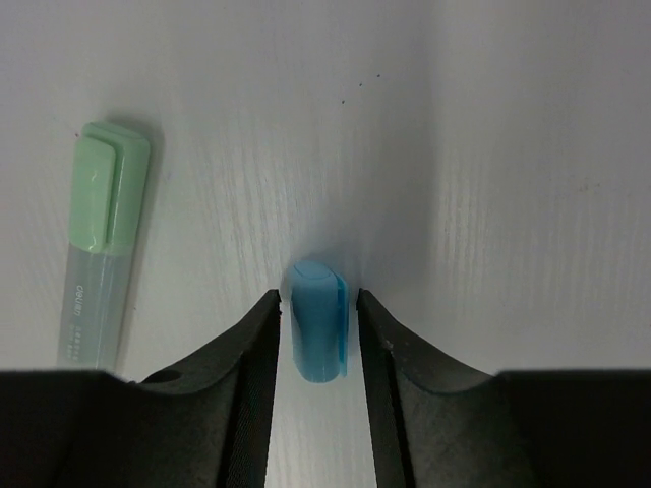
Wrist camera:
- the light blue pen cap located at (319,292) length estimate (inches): 1.7
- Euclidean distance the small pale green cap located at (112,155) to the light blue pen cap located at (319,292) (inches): 3.3
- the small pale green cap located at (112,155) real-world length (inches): 1.8
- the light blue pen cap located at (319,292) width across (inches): 0.8
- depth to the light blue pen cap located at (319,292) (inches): 5.2
